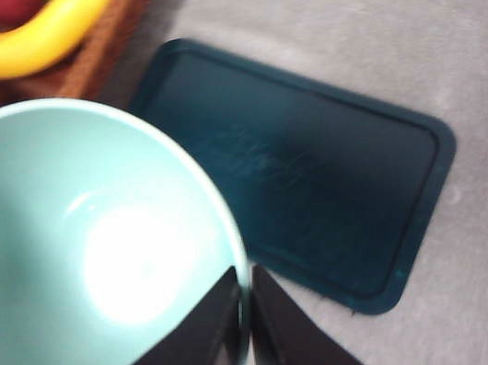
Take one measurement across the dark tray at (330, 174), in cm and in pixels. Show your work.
Actual size ≈ 24.9 cm
Edges: (145, 120), (427, 226)
Apparent size = √((427 - 145)² + (226 - 120)²) = 301 px
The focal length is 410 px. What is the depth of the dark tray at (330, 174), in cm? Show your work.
Distance from the camera = focal length × actual size / apparent size = 410 × 24.9 / 301 = 33.9 cm
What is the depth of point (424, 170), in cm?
31.9
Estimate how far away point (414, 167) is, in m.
0.32
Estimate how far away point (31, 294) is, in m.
0.16
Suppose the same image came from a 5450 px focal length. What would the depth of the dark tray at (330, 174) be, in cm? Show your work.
Distance from the camera = focal length × actual size / apparent size = 5450 × 24.9 / 301 = 450.8 cm
